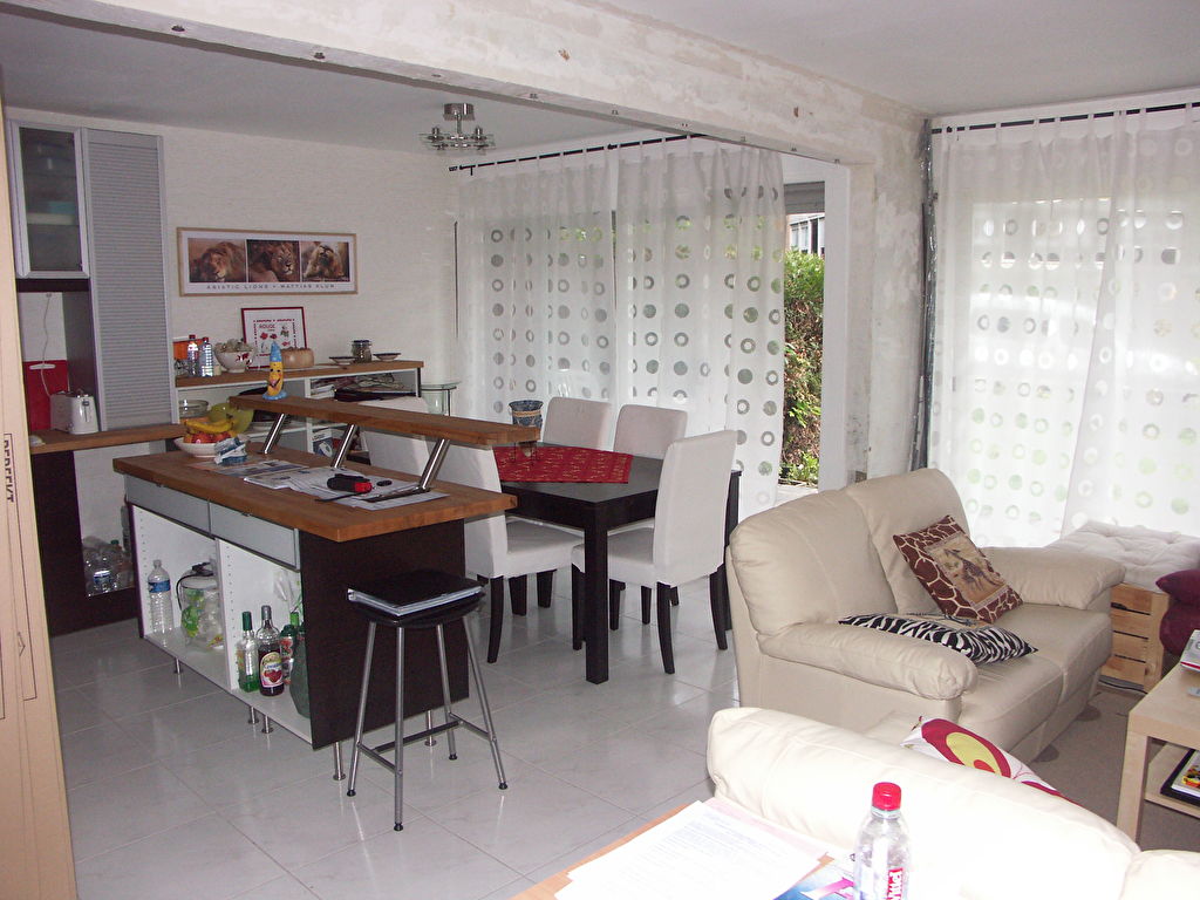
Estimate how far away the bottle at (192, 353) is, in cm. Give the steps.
Edge pixels: (193, 335), (192, 376)
True size ≈ 21.6 cm
Size in pixels = sqrt((193 - 192)^2 + (376 - 335)^2) = 41 px
Focal length ≈ 970 px
Depth = focal length * true size / size in pixels = 970 * 21.6 / 41 = 511.0 cm
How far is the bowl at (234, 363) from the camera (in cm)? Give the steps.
Edge pixels: (217, 358), (251, 358)
True size ≈ 19.1 cm
Size in pixels = 251 - 217 = 34 px
Depth = focal length * true size / size in pixels = 970 * 19.1 / 34 = 544.9 cm
